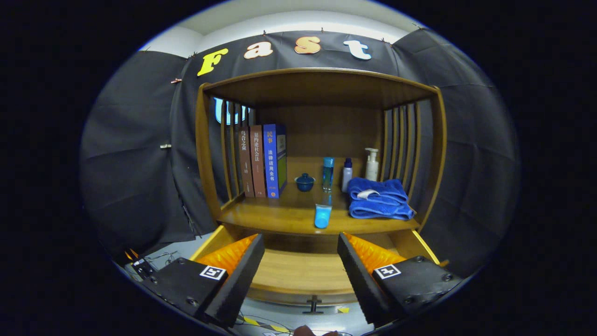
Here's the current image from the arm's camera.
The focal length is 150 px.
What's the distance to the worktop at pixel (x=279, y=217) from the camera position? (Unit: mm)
382 mm
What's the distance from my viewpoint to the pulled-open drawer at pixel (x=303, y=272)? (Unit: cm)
30.2 cm
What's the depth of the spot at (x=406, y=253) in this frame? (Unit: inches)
10.8 in
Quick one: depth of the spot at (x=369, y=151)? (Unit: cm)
50.8 cm
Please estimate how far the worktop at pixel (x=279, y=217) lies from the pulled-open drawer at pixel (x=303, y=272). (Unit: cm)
18.2 cm
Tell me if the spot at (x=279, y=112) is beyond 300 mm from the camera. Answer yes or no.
yes
